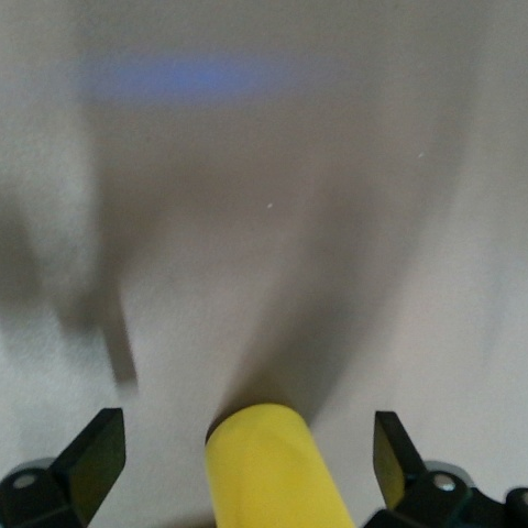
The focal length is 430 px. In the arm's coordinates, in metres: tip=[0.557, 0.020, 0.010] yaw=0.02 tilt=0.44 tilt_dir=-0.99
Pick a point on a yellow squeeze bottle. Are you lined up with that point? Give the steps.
Yellow squeeze bottle: pixel (274, 468)
Where the gripper would land: (245, 389)
Offset right in the image ~ 0.004 m
Offset up in the image ~ -0.009 m
Image right, in the arm's axes = (cos(yaw), sin(yaw)) = (cos(0.02), sin(0.02)) = (1.000, 0.020)
Image up, in the arm's axes = (-sin(yaw), cos(yaw)) = (-0.020, 1.000)
Move = offset right * image right + offset up * image up = 0.004 * (1.000, 0.020) + (-0.009) * (-0.020, 1.000) = (0.004, -0.009) m
Target = tip + move = (0.557, 0.020) + (0.004, -0.009) = (0.561, 0.011) m
Length of the move = sqrt(0.004**2 + (-0.009)**2) = 0.010 m
Lined up (within 0.02 m)? 0.010 < 0.02, so yes
